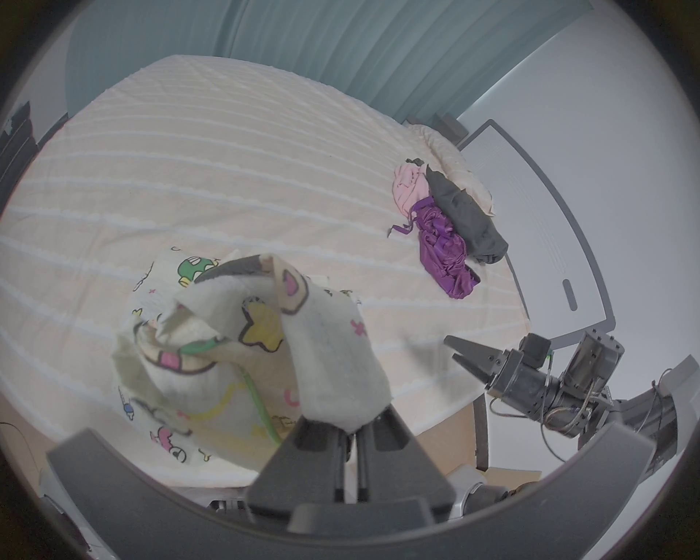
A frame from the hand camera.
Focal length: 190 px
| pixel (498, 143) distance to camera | 878 millimetres |
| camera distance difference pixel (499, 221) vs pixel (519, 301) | 155 millimetres |
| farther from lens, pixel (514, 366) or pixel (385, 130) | pixel (385, 130) |
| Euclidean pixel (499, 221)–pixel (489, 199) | 144 millimetres |
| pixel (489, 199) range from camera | 917 millimetres |
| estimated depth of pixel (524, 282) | 779 millimetres |
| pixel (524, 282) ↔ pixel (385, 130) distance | 1034 millimetres |
